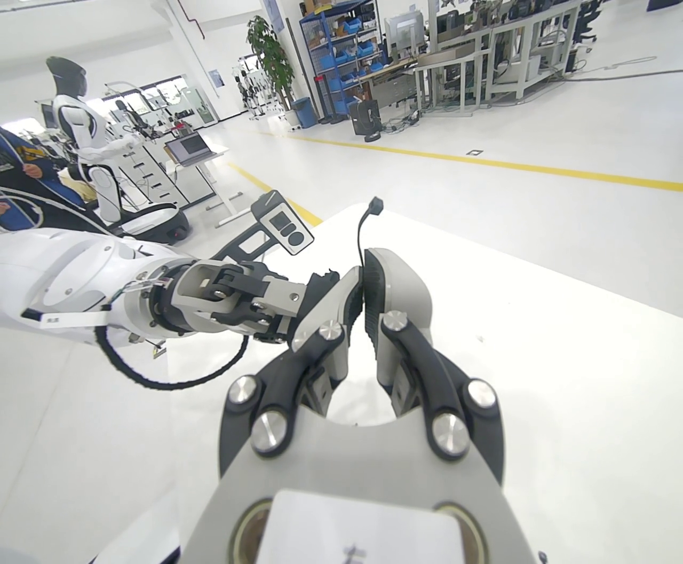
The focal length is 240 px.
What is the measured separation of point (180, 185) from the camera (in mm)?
3305

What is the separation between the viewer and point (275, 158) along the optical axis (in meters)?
4.10

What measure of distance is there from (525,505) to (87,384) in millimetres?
2330

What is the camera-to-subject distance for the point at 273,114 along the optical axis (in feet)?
19.36

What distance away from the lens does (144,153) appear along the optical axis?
2947 millimetres

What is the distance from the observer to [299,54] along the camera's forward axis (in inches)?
166.34

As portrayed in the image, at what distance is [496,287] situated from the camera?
406 millimetres

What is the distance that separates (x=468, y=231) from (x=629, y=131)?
172.9 cm

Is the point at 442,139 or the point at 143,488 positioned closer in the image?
the point at 143,488

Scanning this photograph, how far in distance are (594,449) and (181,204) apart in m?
4.34

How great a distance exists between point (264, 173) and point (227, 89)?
12.972 feet

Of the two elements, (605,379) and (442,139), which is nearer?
(605,379)

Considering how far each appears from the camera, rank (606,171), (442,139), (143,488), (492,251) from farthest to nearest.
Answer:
(442,139), (606,171), (143,488), (492,251)

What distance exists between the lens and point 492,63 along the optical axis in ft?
10.04

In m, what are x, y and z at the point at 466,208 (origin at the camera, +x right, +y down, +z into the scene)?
(0.783, -0.419, 1.773)

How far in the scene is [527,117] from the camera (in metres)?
2.67

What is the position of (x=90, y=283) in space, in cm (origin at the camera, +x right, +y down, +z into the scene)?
(-22.9, 1.7, 20.0)
